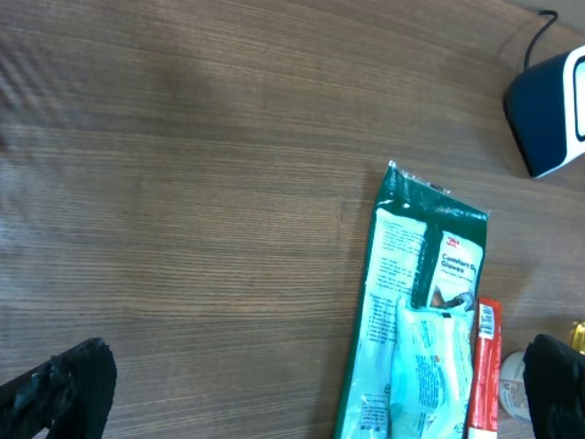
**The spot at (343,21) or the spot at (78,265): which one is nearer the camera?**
The spot at (78,265).

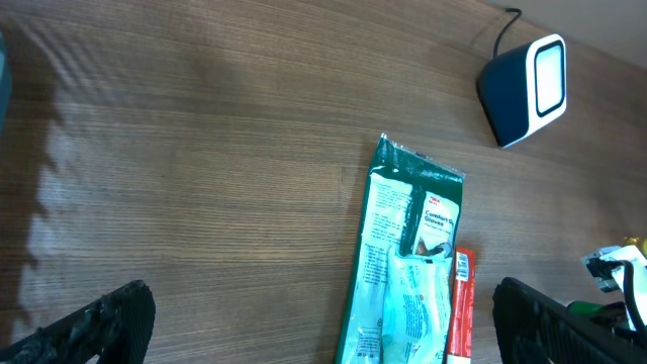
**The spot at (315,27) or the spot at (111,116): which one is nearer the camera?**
The spot at (111,116).

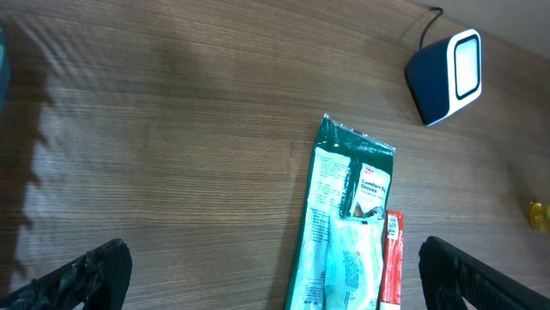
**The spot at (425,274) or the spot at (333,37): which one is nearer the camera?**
The spot at (425,274).

